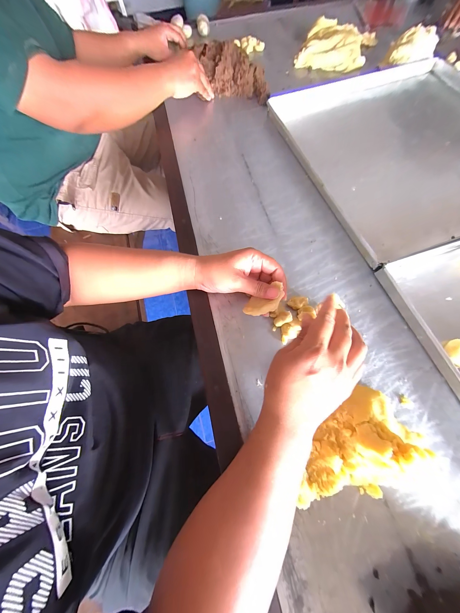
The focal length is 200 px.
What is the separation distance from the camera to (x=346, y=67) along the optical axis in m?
0.573

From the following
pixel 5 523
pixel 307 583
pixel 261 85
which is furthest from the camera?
pixel 261 85

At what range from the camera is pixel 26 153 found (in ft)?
1.565

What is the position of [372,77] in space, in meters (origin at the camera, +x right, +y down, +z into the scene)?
(0.375, -0.603, 0.527)

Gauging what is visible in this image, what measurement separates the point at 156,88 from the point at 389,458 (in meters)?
0.785

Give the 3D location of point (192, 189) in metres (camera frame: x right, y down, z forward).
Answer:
(-0.084, -0.259, 0.445)

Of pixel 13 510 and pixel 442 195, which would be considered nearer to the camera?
pixel 13 510

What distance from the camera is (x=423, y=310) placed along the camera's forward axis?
1.091 ft

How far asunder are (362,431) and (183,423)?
0.308m

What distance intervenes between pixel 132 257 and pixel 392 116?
707 mm

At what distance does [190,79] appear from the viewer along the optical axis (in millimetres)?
484

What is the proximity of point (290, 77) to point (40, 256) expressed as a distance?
835 mm

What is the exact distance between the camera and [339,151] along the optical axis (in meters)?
0.495

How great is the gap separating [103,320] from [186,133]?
1.862ft

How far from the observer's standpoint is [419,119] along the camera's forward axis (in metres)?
0.478

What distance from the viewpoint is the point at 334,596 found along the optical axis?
221mm

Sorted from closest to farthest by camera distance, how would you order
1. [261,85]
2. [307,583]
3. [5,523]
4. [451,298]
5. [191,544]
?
[5,523], [191,544], [307,583], [451,298], [261,85]

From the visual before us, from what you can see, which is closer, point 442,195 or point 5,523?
point 5,523

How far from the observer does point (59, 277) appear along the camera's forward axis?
292 mm

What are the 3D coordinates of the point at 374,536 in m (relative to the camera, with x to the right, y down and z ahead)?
(0.171, 0.273, 0.238)

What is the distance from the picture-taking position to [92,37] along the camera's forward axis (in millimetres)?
617

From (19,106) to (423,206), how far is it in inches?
31.15
